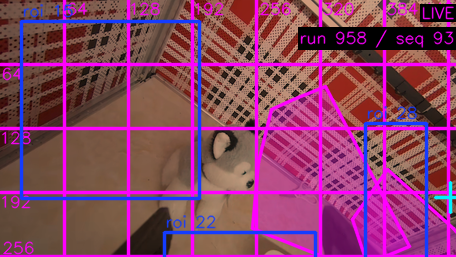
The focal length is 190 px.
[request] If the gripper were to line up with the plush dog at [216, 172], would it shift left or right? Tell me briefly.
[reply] I'm going with left.
